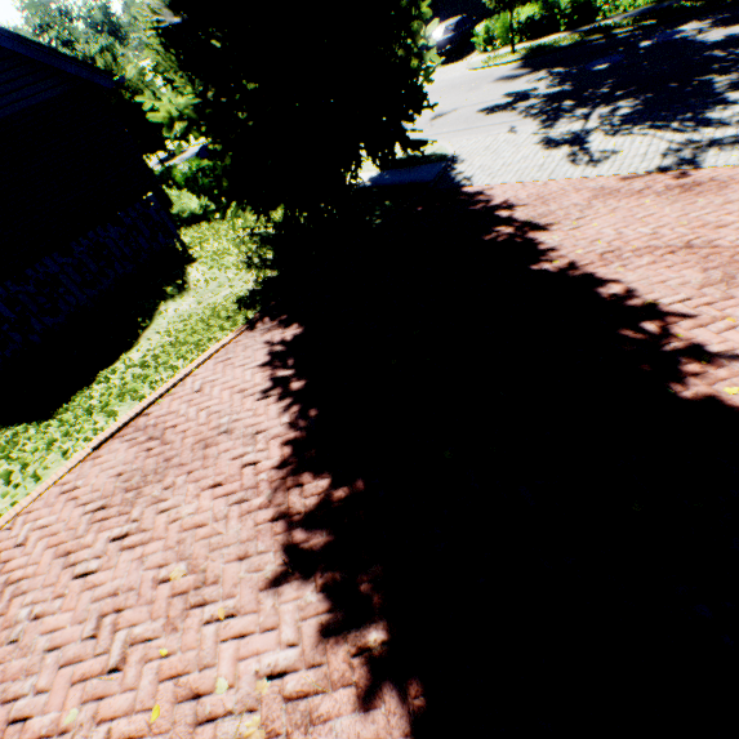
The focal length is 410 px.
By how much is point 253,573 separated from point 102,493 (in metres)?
2.68

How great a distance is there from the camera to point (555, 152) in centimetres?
1040

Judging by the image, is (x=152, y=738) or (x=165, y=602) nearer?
(x=152, y=738)

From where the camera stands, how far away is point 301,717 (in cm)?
268

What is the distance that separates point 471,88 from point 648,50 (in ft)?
21.8

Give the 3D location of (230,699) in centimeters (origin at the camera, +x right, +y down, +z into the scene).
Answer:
(-100, 235, 288)

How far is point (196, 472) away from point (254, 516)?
1188mm

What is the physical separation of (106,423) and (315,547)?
4.57 m

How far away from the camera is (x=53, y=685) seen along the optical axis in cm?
333

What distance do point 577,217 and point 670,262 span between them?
2.35 meters

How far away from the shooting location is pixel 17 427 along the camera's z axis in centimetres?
683

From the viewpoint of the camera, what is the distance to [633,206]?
734 cm

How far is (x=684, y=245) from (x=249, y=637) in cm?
719

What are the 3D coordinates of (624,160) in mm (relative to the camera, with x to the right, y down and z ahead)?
(5470, -4479, 9017)

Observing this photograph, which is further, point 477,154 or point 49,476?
point 477,154

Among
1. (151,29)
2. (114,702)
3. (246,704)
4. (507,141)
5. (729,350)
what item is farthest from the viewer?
(151,29)

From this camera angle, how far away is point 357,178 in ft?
42.3

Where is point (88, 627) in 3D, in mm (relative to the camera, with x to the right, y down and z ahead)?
(-2540, 2327, 3646)

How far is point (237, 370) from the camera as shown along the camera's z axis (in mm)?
6407

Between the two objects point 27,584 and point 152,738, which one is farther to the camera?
point 27,584

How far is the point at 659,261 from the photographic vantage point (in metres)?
5.78

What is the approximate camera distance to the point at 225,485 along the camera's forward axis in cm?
455

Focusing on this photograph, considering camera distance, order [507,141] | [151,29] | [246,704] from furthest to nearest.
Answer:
[151,29] > [507,141] > [246,704]
